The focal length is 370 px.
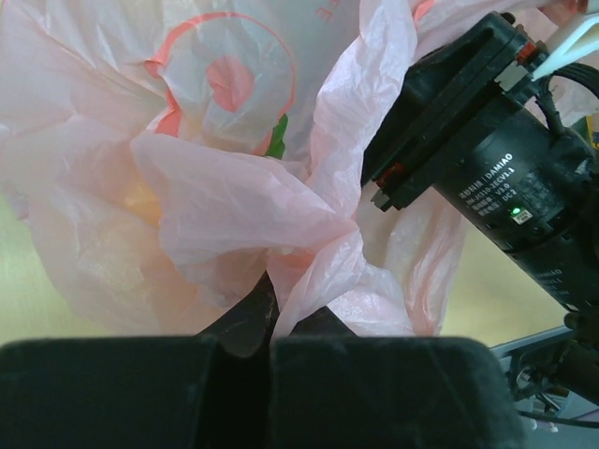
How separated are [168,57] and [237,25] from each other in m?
0.047

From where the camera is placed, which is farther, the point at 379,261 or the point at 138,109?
the point at 379,261

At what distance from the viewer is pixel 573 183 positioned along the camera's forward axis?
164 mm

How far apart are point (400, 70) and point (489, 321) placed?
0.348 meters

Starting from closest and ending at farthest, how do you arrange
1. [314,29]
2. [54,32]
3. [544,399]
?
[54,32] < [314,29] < [544,399]

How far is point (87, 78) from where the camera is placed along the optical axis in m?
0.200

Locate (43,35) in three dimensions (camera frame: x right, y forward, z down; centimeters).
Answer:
(-13.2, 18.5, -10.0)

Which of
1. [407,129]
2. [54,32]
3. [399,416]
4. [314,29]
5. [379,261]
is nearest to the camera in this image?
[399,416]

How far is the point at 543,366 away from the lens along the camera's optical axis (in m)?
0.469

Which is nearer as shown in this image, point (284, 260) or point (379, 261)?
point (284, 260)

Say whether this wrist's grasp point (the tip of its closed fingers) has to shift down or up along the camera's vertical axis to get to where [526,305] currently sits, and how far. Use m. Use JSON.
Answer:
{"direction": "down", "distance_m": 0.072}

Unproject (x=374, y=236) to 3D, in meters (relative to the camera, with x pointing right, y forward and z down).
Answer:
(0.057, 0.290, 0.005)

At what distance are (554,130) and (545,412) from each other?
496mm

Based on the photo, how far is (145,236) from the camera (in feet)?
0.689

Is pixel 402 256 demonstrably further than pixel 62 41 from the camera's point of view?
Yes

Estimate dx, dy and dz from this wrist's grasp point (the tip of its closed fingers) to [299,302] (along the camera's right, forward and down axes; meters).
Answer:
(0.005, -0.054, 0.003)

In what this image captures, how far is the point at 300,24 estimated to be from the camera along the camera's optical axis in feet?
0.773

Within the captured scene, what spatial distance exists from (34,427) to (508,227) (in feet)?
0.626

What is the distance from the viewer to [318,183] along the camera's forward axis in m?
0.128

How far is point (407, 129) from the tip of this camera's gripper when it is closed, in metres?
0.082

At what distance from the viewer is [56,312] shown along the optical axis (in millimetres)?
213

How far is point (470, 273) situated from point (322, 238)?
11.95 inches

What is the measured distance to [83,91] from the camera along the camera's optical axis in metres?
0.201

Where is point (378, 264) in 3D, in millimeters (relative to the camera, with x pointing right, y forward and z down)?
(61, 292, 27)

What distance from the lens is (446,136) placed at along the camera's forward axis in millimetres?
162

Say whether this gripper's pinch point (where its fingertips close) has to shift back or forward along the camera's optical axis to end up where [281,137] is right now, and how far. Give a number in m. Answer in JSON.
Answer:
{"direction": "forward", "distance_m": 0.085}

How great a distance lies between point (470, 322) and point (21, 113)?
41.2 centimetres
